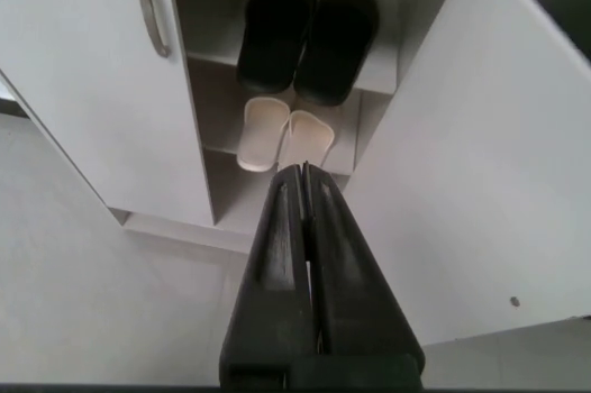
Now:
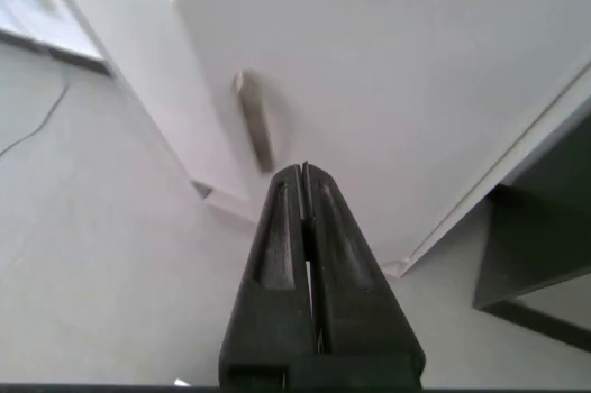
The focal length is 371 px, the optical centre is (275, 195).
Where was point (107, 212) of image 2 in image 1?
[12, 256]
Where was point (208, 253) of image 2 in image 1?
[135, 278]
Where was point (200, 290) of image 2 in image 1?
[133, 316]
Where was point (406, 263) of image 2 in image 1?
hidden
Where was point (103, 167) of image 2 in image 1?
[0, 209]
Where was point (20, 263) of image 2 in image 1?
out of view
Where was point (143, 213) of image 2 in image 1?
[56, 251]
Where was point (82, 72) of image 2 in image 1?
out of view
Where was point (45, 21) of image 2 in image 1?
out of view
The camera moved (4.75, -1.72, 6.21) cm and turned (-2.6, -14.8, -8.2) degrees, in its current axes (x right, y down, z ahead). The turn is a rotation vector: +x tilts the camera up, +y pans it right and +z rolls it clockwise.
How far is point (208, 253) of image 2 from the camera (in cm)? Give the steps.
Match in image 1: (135, 278)
Lens distortion: small
Without the rotation = (135, 278) rotated by (2.6, 14.8, 8.2) degrees = (229, 243)
Parallax in x = 229 - 208 = 21 px
Pixels from centre = 229 - 275 = -46 px
Depth = (focal length · move right - pixels from centre · move ahead) / parallax = (371 · 4.75 - (-46) · 6.21) / 21 = (1762.25 - (-285.66)) / 21 = 2047.91 / 21 = 97.5 cm
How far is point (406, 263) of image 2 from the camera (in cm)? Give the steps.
Match in image 1: hidden, so can't triangulate
Depth by eye ≈ 76.4 cm
